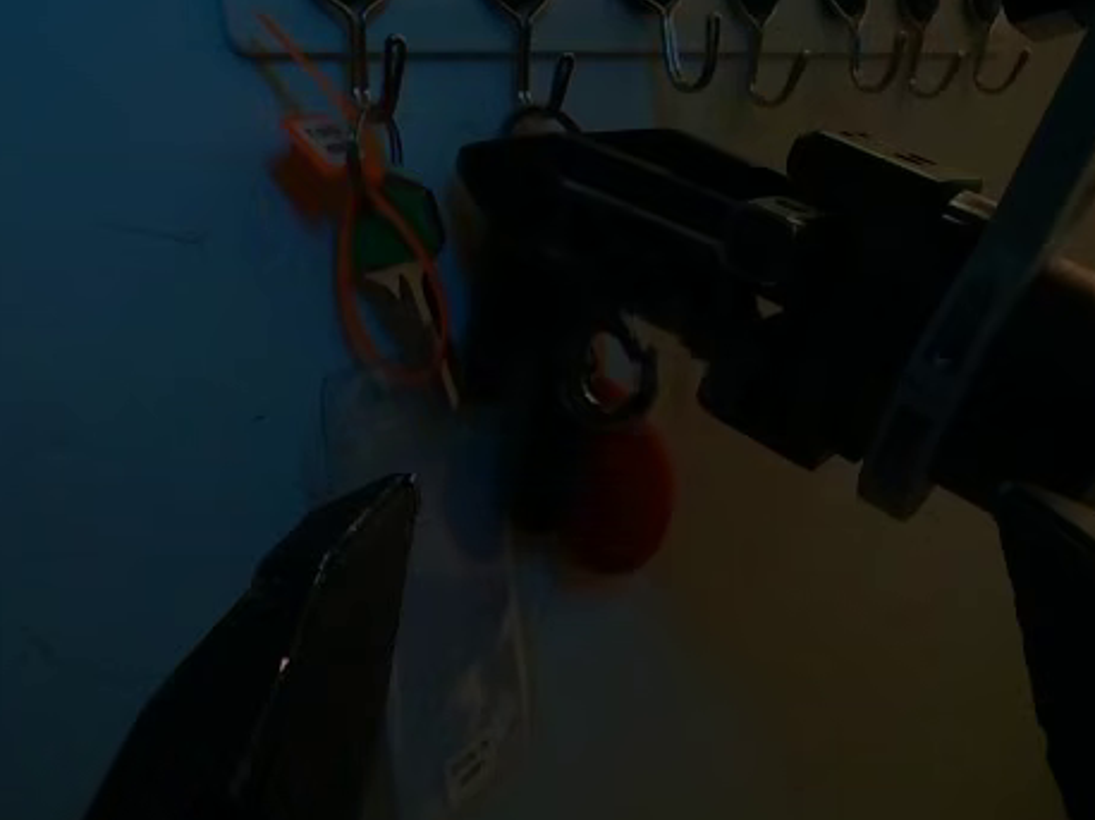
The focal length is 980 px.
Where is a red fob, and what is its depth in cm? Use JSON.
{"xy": [622, 498], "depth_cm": 21.6}
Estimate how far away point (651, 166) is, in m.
0.162
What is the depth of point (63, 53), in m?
0.140
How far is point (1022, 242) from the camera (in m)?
0.124
